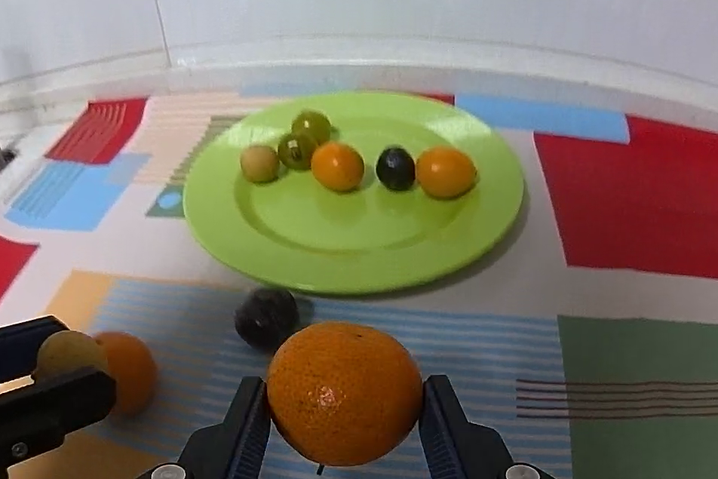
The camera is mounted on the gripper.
Does moving the patterned cloth at pixel (x=661, y=328) to where the tangerine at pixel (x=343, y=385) is mean moving it farther from the camera or closer to the camera?
=> closer
Along the camera's depth axis, is the green plate at pixel (x=289, y=232) farther or closer than the tangerine?
=> farther
Going by the image alone, is the tangerine on the right or the left of the patterned cloth at pixel (x=661, y=328)?
=> left
Looking from the green plate at pixel (x=289, y=232) in the image, is the patterned cloth at pixel (x=661, y=328) up or down?
=> down
Moving the green plate at pixel (x=289, y=232) horizontally to reach the patterned cloth at pixel (x=661, y=328): right or left?
=> right
Tell me whether the green plate at pixel (x=289, y=232) needs to go down or up in the image to reach the tangerine.
=> down
Hey, quick question: would the tangerine be too wide for the gripper if the fingers open to 1.6 cm? Write 1 for yes and 0 for no.
=> 1
